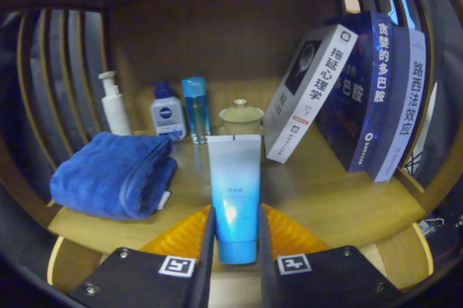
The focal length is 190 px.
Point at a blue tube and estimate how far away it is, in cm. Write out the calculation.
Pixel: (234, 191)
Endpoints: (212, 201), (259, 199)
Size in pixels = sqrt((259 - 212)**2 + (201 - 199)**2) = 47 px
True size ~ 3.4 cm
Depth = focal length * true size / size in pixels = 190 * 3.4 / 47 = 13.7 cm
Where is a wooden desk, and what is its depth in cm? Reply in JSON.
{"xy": [339, 203], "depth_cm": 21.0}
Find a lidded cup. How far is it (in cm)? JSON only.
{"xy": [241, 118], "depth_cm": 33.0}
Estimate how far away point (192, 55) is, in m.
0.362
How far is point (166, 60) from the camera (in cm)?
36.1
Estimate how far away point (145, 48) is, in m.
0.342
